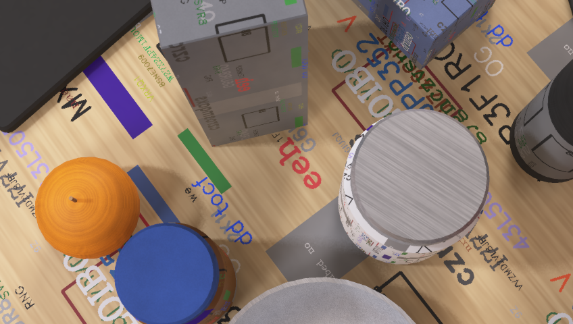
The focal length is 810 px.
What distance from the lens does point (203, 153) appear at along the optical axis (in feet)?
1.909

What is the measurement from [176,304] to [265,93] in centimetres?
13.3

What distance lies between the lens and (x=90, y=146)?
1.919 ft

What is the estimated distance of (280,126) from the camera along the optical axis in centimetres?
57.0

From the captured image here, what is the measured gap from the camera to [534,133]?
0.519m

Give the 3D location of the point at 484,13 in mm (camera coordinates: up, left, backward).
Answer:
(109, -146, -598)

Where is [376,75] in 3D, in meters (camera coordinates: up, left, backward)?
(0.062, -0.065, -0.590)

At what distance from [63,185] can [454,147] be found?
244 millimetres

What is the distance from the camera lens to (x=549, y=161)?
1.725 feet

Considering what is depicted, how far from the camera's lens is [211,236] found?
57.0 cm

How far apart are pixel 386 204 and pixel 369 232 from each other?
2.5cm

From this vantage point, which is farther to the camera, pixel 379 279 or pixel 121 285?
pixel 379 279

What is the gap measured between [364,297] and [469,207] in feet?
0.358

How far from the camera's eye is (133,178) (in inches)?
22.81

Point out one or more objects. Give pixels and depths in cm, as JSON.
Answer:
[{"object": "jar", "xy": [413, 186], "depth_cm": 46.0}, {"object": "box", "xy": [238, 63], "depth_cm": 42.0}]

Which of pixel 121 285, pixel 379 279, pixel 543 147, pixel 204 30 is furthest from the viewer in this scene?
pixel 379 279

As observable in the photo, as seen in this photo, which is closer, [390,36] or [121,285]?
[121,285]

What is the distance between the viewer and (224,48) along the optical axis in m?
0.395
